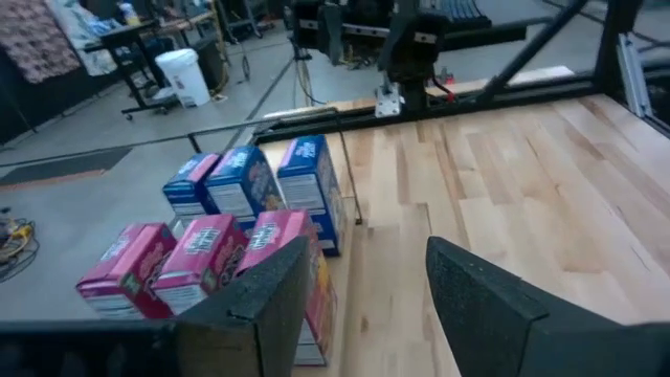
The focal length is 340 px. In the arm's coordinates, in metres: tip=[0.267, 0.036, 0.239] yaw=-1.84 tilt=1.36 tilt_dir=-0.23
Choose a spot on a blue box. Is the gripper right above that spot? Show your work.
Blue box: at (306, 173)
Where the gripper would land: below the picture
Offset right in the picture ≈ -0.057 m
Offset up in the picture ≈ 0.203 m
Picture right, in the arm's axes = (cos(yaw), sin(yaw)) = (cos(-1.84), sin(-1.84)) = (-0.266, -0.964)
Picture up, in the arm's axes = (-sin(yaw), cos(yaw)) = (0.964, -0.266)
Move = offset right × picture right + offset up × picture up = -0.057 × (-0.266, -0.964) + 0.203 × (0.964, -0.266) = (0.211, 0.001) m
New position = tip + move = (0.267, 0.036) + (0.211, 0.001) = (0.478, 0.037) m
Length of the move = √(0.211² + 0.001²) = 0.211 m
Lined up (within 0.02 m)? 0.211 ≥ 0.02, so no
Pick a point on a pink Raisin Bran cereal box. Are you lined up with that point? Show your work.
Pink Raisin Bran cereal box: at (285, 224)
Where the gripper would land: below the picture
Offset right in the picture ≈ -0.068 m
Offset up in the picture ≈ 0.125 m
Picture right, in the arm's axes = (cos(yaw), sin(yaw)) = (cos(-1.84), sin(-1.84)) = (-0.266, -0.964)
Picture up, in the arm's axes = (-sin(yaw), cos(yaw)) = (0.964, -0.266)
Move = offset right × picture right + offset up × picture up = -0.068 × (-0.266, -0.964) + 0.125 × (0.964, -0.266) = (0.139, 0.032) m
New position = tip + move = (0.267, 0.036) + (0.139, 0.032) = (0.406, 0.068) m
Length of the move = √(0.139² + 0.032²) = 0.143 m
Lined up (within 0.02 m)? 0.143 ≥ 0.02, so no
